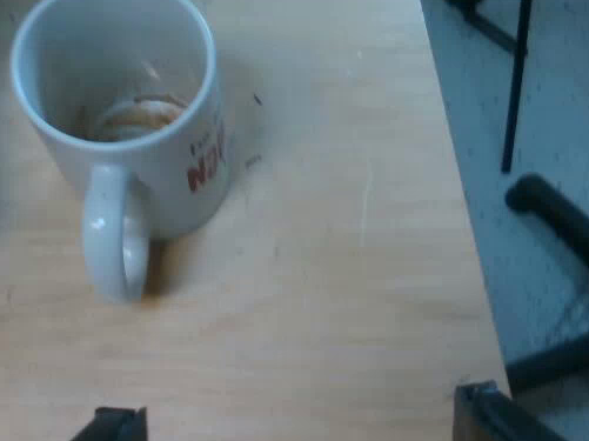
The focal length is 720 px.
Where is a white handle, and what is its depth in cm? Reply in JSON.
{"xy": [114, 221], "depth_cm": 28.6}
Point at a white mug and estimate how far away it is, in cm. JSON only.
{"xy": [91, 52], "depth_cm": 32.5}
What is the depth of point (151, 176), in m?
0.301
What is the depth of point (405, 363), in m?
0.352
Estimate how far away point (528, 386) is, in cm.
93.7
